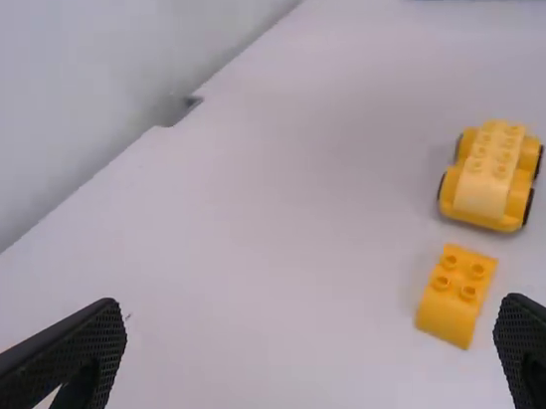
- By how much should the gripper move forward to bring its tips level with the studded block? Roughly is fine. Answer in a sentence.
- Along the gripper's pointing direction, the studded block lies ahead of the fingertips by 101 mm.
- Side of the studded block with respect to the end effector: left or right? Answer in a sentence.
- To line up with the studded block, the gripper must shift right.
